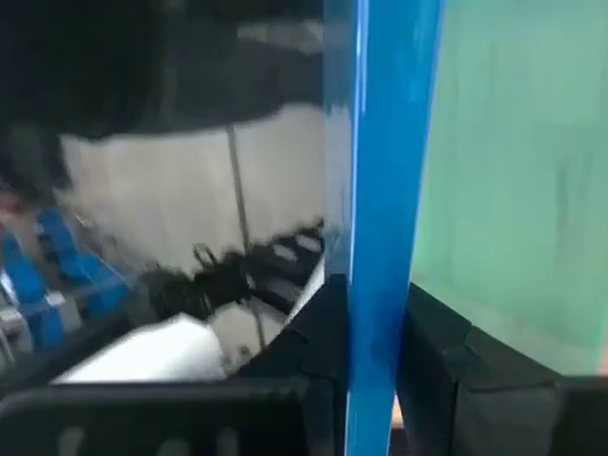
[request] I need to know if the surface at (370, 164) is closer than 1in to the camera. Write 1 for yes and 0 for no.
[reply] 0
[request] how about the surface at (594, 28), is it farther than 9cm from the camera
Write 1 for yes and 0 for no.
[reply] 1
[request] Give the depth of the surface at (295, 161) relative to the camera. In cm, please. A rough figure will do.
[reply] about 164cm
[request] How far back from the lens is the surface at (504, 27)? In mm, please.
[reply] about 264mm
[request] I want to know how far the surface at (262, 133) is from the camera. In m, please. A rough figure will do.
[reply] about 1.76m
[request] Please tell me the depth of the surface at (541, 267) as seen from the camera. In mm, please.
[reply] about 286mm
